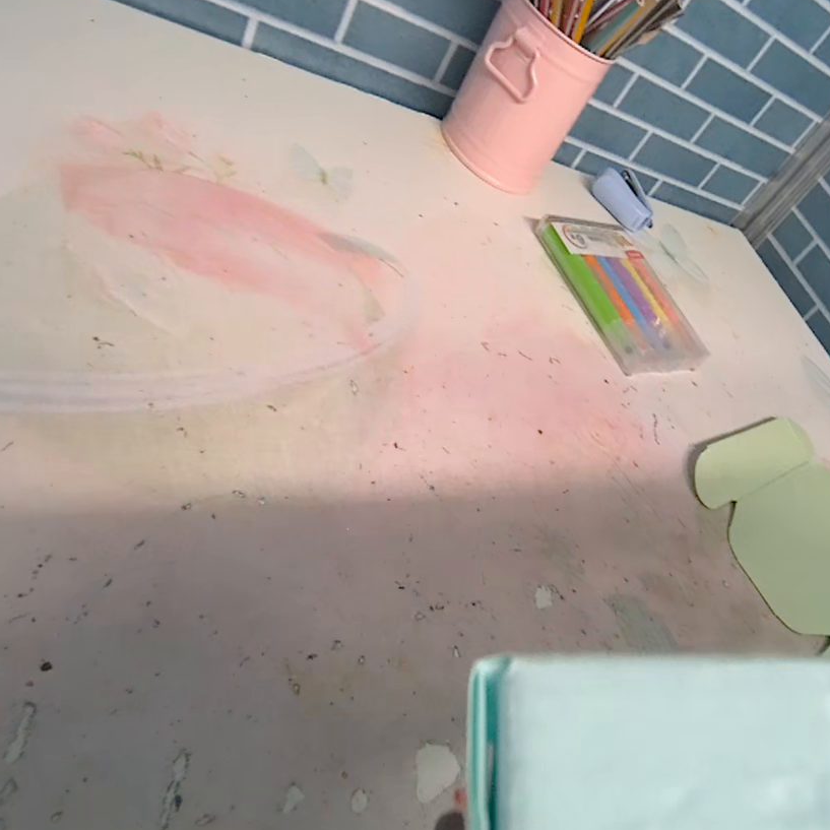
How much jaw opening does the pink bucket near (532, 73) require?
Probably around 8.8 cm.
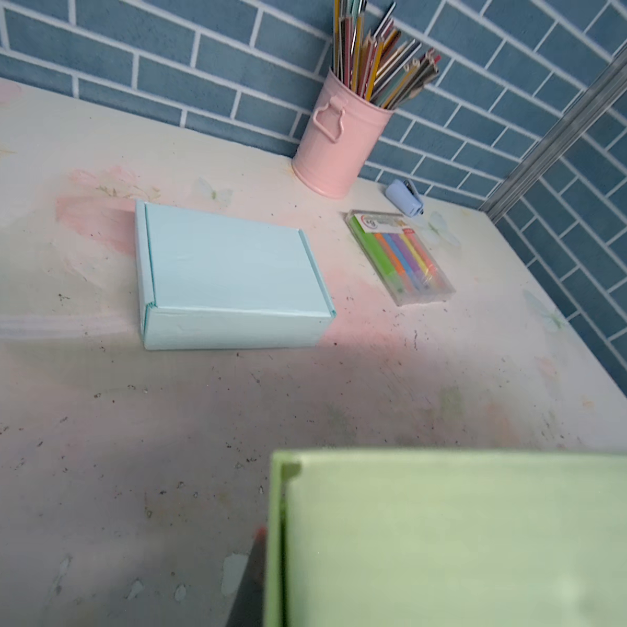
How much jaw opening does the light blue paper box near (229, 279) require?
Probably around 11.0 cm.
